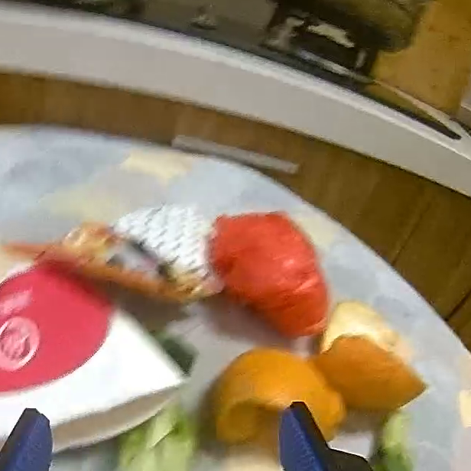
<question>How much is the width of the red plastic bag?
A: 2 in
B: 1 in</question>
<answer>A</answer>
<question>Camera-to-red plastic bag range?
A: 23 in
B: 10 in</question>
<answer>B</answer>
